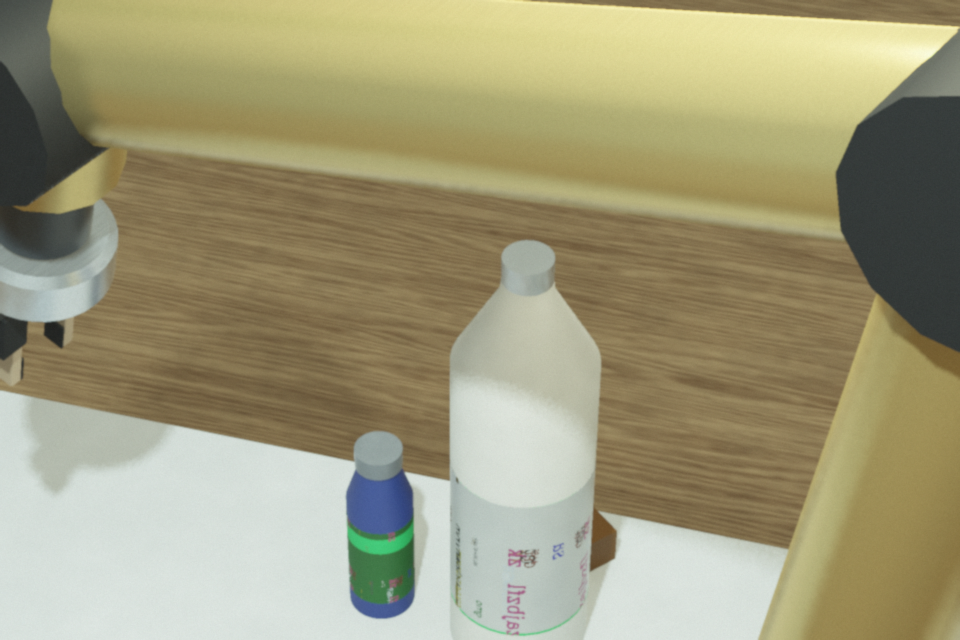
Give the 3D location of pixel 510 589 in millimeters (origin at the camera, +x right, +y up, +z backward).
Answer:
(19, -164, -1439)

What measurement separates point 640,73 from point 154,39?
267 millimetres

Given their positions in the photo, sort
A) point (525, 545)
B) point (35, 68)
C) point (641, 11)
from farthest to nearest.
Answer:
point (525, 545) → point (35, 68) → point (641, 11)

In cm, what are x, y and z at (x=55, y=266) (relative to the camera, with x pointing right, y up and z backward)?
(-22.1, 2.8, -122.8)

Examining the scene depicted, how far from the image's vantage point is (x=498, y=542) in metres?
1.414

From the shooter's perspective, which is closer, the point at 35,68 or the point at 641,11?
the point at 641,11

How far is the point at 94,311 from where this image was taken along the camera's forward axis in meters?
3.004

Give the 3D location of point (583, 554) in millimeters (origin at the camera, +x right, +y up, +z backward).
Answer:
(64, -144, -1450)

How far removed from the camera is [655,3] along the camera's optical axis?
3531 millimetres

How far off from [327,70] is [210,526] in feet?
2.190

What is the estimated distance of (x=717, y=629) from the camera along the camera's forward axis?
152.4cm

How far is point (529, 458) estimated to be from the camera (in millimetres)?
1363

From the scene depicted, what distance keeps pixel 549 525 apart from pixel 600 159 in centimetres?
54.3

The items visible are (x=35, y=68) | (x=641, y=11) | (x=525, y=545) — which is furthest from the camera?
(x=525, y=545)

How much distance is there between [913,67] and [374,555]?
0.749m

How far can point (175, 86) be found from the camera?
1.036 m

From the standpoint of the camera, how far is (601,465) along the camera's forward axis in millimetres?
2806

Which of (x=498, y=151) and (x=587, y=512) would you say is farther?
(x=587, y=512)

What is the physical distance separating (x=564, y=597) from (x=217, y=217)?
5.786 feet

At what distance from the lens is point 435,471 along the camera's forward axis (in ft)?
9.175

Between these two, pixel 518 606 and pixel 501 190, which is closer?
pixel 501 190

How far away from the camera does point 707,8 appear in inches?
138.66

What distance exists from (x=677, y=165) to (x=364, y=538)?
657 mm
